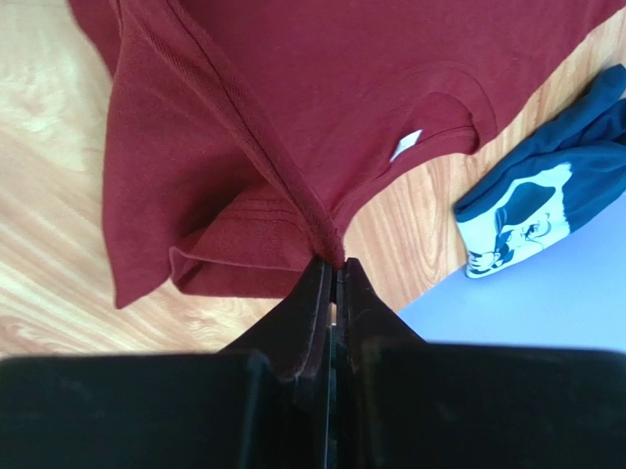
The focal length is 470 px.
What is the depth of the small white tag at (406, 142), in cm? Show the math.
True span ≈ 2.7 cm
Opposite edges: (393, 152), (421, 131)
Apparent span = √((421 − 393)² + (152 − 131)²) = 35 px
Depth = focal length × true span / apparent span = 470 × 2.7 / 35 = 36.3 cm
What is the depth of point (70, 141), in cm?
22.9
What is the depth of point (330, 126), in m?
0.311
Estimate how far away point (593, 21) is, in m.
0.387
